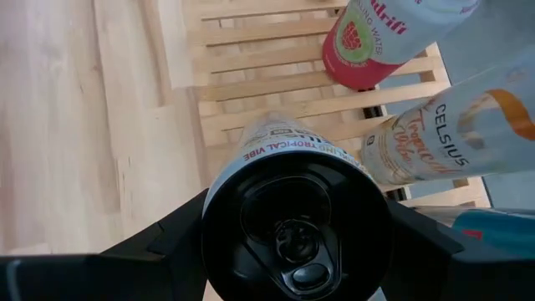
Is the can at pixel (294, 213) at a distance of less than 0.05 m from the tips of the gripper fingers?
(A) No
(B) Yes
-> (B)
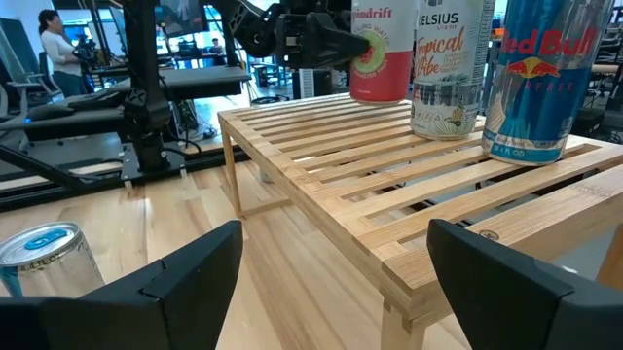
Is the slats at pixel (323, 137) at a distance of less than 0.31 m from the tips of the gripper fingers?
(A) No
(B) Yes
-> (B)
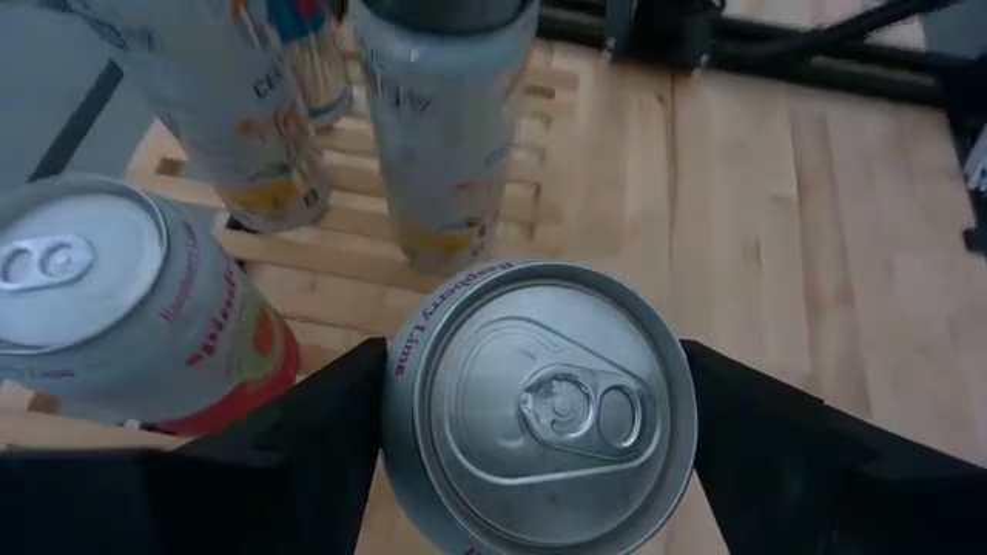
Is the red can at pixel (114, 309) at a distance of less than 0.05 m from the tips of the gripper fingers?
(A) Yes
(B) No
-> (B)
